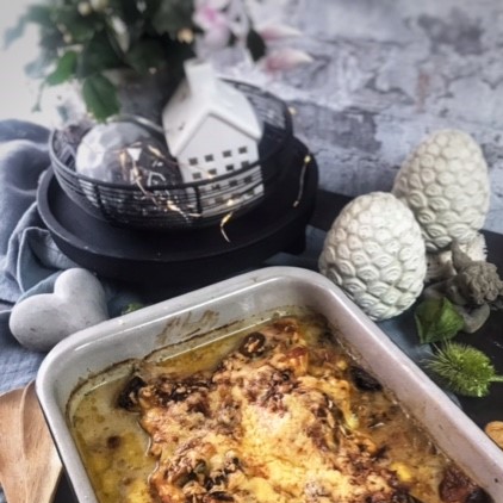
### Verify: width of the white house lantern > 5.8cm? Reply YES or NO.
YES

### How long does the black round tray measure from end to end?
22.5cm

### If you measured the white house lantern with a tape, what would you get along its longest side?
12.9cm

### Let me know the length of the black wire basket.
20.5cm

